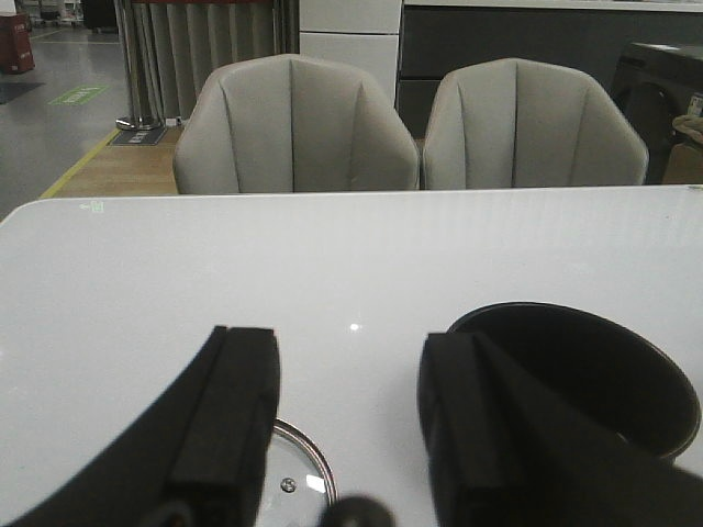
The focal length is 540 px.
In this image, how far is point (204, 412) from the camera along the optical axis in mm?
82

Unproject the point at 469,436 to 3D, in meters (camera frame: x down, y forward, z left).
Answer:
(0.032, 0.087, -0.019)

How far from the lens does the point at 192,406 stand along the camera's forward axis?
81mm

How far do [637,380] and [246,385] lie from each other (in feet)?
1.318

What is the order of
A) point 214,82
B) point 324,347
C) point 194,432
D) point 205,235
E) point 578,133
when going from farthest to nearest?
point 578,133
point 214,82
point 205,235
point 324,347
point 194,432

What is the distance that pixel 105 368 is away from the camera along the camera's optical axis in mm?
504

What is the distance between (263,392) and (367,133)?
3.471 ft

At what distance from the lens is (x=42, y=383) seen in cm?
48.3

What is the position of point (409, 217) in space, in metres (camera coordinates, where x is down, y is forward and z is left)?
(-0.033, 0.827, -0.087)

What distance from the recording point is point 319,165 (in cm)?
116.5

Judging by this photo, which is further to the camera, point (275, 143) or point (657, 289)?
point (275, 143)

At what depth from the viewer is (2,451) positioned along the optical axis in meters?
0.416

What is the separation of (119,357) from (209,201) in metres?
0.382

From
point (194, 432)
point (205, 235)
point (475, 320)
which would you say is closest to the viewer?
point (194, 432)

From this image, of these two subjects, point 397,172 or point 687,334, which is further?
point 397,172

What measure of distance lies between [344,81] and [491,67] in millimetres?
341

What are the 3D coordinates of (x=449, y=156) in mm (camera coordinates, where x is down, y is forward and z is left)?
(-175, 1141, -206)

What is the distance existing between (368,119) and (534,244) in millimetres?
494

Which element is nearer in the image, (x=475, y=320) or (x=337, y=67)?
(x=475, y=320)

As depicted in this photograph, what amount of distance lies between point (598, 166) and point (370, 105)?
506 millimetres

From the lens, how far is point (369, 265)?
27.25 inches

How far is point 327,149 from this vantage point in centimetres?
115.3

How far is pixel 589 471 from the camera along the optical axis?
0.224 feet
